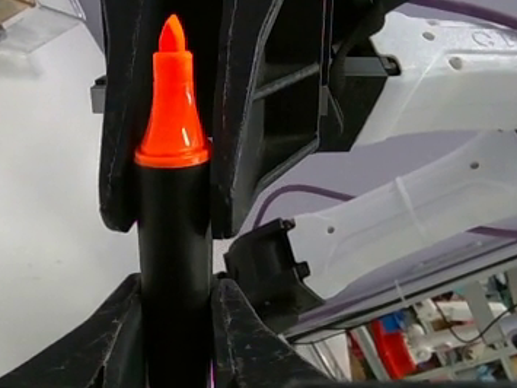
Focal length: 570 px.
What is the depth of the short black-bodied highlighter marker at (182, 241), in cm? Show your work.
Real size ≈ 1.5 cm
Edges: (139, 242), (210, 241)
Apparent size = sqrt((210 - 139)^2 + (242 - 241)^2) = 71 px
Depth = focal length * real size / apparent size = 570 * 1.5 / 71 = 12.0 cm
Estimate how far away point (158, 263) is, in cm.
12.1
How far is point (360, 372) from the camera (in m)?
1.541
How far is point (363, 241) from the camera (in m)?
0.460
